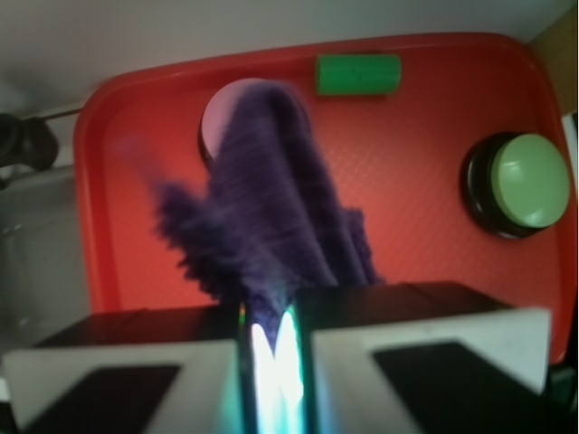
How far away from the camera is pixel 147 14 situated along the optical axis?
0.190 metres

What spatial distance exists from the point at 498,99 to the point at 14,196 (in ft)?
1.428

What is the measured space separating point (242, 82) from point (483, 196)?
0.205 meters

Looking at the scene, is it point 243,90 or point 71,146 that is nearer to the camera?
point 243,90

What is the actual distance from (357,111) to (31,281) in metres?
0.313

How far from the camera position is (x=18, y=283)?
0.241m

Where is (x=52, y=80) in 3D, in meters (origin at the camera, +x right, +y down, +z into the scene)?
(-0.183, -0.116, 0.228)

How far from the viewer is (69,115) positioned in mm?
250

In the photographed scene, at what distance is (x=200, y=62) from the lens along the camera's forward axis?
0.238 meters

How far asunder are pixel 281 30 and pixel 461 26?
15.5cm

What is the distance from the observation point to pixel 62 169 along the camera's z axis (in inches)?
9.63

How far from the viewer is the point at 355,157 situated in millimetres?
243

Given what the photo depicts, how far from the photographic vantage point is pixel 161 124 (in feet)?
0.794

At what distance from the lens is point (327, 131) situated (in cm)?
24.4

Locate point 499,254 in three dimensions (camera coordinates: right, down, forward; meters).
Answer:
(0.191, 0.028, 0.242)
